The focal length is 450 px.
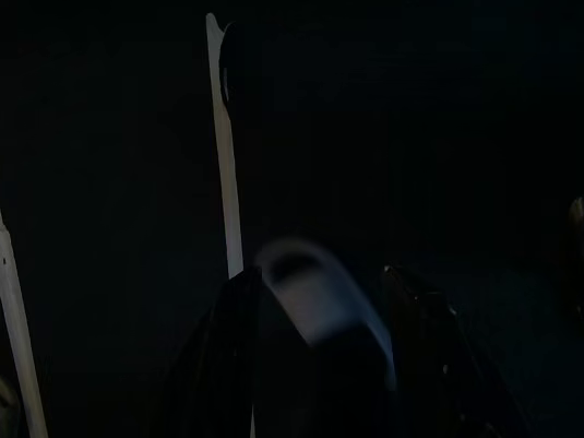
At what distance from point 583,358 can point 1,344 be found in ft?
3.415

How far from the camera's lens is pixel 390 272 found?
102 millimetres

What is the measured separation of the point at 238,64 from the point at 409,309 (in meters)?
0.565

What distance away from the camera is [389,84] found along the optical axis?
541mm

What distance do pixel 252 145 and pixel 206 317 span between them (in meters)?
0.531

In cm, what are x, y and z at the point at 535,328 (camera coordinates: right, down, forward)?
(29.3, 13.2, 52.5)

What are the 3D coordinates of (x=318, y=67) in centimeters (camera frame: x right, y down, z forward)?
(3.3, -19.0, 56.3)

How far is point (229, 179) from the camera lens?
63.3 centimetres

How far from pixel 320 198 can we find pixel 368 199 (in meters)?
0.063

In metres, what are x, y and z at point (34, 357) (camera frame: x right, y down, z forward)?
(-0.519, 0.280, 0.893)

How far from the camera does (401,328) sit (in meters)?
0.095

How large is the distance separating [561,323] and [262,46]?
50.3 centimetres

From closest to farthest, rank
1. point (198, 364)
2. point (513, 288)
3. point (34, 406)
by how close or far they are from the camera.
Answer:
1. point (198, 364)
2. point (513, 288)
3. point (34, 406)

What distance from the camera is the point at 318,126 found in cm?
56.7

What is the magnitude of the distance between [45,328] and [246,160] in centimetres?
56.8

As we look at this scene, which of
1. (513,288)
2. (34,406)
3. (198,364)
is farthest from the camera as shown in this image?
(34,406)

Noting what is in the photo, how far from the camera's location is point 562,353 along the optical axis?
0.516m

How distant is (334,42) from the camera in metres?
0.552

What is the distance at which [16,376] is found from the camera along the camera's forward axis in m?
0.923

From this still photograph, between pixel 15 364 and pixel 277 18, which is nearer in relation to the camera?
pixel 277 18

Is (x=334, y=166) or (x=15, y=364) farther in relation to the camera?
(x=15, y=364)

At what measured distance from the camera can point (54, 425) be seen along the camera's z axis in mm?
901

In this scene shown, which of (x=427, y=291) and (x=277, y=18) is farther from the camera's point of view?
(x=277, y=18)
